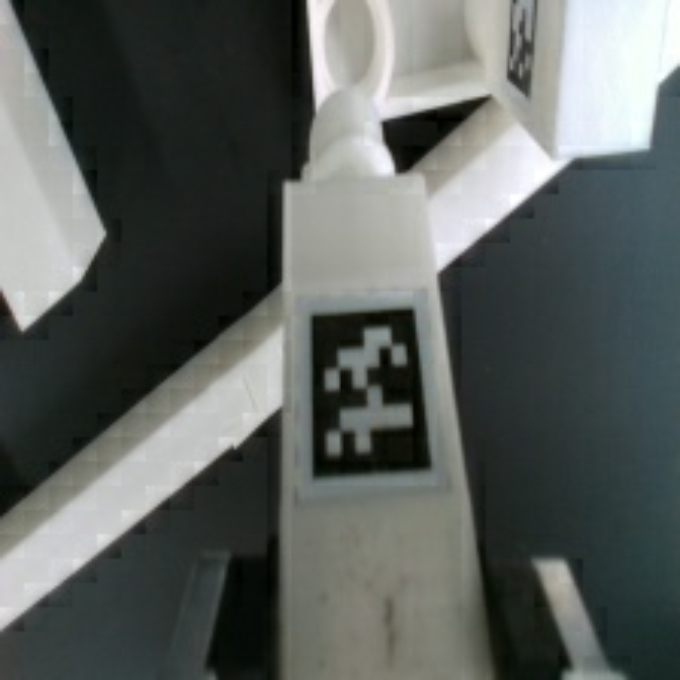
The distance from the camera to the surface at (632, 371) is 26.9 cm.
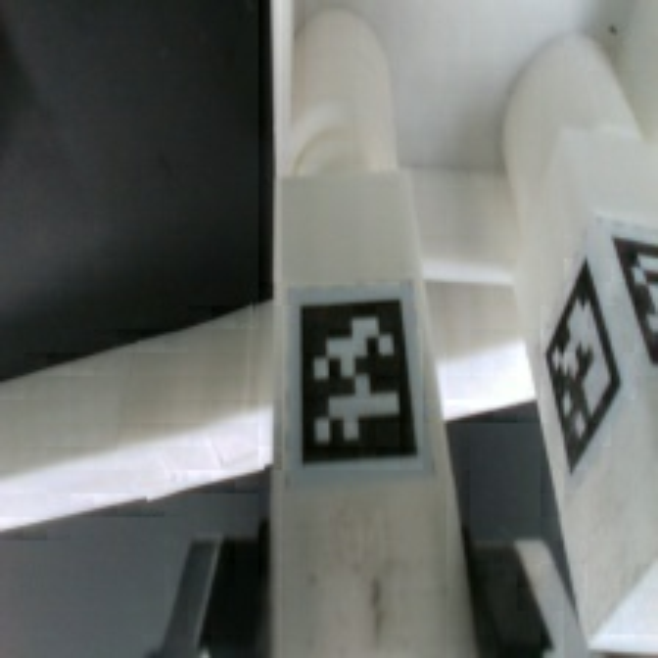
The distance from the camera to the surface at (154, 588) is 29.1 cm.
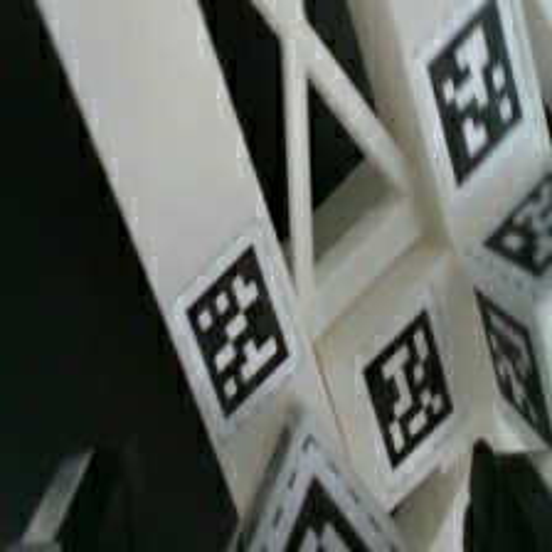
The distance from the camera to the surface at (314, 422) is 7.5 cm.
